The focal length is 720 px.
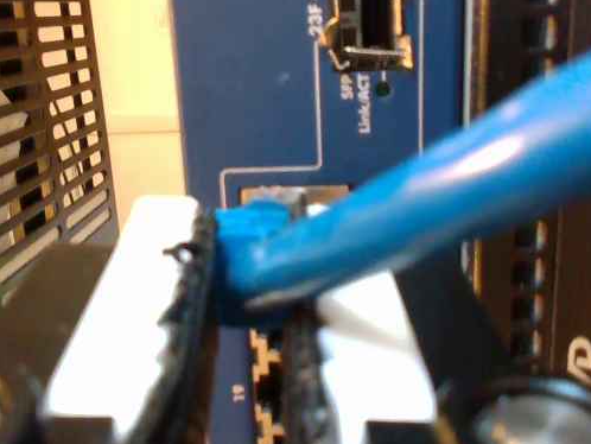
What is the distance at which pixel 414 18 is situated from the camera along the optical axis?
105mm

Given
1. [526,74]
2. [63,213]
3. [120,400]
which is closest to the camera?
[120,400]

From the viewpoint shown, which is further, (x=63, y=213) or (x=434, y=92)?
(x=63, y=213)

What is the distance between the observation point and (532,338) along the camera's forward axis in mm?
110

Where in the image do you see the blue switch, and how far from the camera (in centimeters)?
(274, 116), 11.2 centimeters

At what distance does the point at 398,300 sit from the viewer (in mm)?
83

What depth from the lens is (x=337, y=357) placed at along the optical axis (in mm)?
73

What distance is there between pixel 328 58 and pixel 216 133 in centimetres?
2.1

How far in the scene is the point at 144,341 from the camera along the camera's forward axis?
73mm

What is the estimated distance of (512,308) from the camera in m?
0.109

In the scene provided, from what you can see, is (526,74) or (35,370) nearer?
(35,370)

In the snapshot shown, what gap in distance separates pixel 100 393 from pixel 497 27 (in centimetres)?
6.7

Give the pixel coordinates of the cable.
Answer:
[455, 194]

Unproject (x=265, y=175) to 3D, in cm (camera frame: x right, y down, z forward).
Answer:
(-0.5, -0.7, 11.5)

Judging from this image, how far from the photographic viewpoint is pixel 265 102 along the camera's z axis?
111mm

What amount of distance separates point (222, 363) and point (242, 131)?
0.041m

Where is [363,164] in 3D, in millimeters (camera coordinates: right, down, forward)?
(11, -9, 113)

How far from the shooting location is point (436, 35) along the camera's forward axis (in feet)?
0.348
